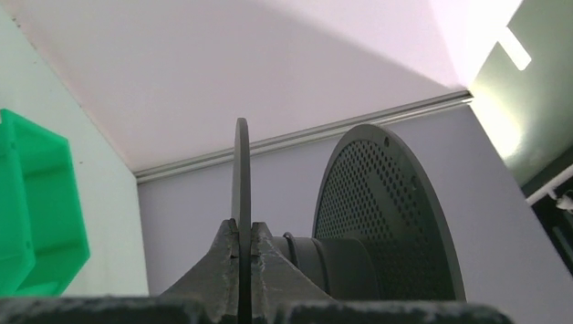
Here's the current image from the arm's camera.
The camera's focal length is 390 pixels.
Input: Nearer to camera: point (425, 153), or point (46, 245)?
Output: Point (46, 245)
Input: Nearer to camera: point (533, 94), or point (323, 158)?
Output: Point (323, 158)
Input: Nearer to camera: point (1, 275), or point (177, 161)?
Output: Point (1, 275)
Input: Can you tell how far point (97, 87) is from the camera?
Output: 73.2 cm
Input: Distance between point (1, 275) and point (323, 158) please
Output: 83.2 cm
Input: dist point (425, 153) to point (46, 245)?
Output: 90.4 cm
